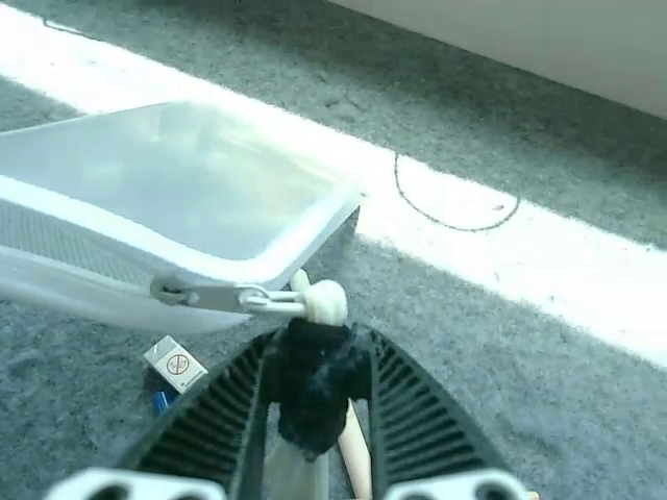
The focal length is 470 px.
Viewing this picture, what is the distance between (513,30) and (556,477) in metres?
0.35

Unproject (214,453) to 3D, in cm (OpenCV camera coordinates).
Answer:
(-2.3, 3.6, 8.4)

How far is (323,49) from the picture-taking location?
1.328ft

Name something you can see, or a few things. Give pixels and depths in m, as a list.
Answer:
- white bead [325, 303]: 0.120 m

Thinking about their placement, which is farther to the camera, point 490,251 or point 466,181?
point 466,181

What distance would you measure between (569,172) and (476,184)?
80 mm

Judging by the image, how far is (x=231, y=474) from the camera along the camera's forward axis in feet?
0.26

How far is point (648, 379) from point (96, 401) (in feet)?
0.96

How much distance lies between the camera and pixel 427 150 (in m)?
0.35

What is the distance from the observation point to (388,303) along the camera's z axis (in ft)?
0.89

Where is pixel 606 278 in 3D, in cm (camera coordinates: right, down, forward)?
(16.9, 1.8, 30.6)

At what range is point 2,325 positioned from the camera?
0.770ft

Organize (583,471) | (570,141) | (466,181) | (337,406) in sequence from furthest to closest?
(570,141)
(466,181)
(583,471)
(337,406)

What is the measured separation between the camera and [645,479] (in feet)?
0.77

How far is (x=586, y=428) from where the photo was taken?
24.7 cm

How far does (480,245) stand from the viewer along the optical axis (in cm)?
30.7

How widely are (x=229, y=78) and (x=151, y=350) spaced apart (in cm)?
23.1

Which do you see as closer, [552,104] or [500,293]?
[500,293]
